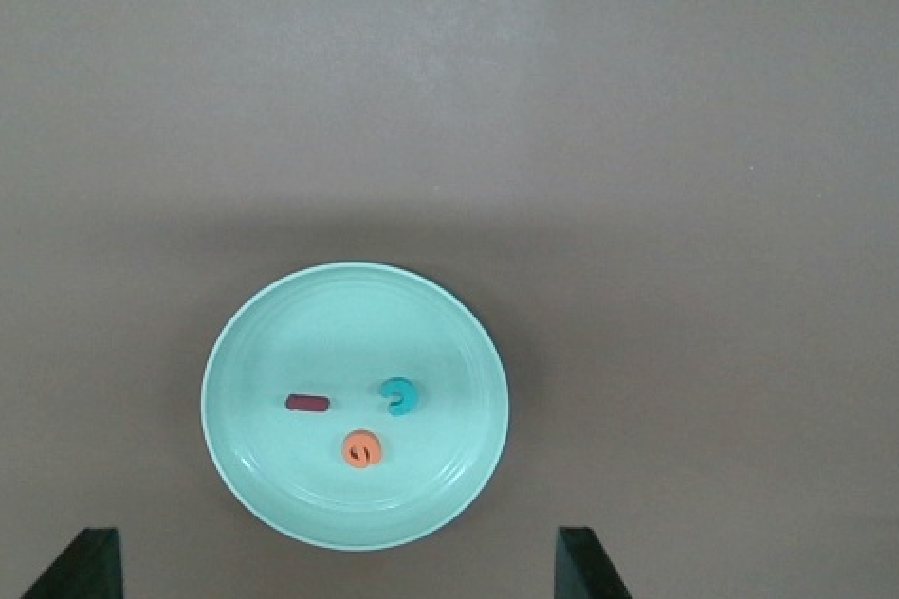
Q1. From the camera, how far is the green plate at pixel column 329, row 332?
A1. 48.3 cm

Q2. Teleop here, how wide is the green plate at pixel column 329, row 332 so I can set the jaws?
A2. 19.6 cm

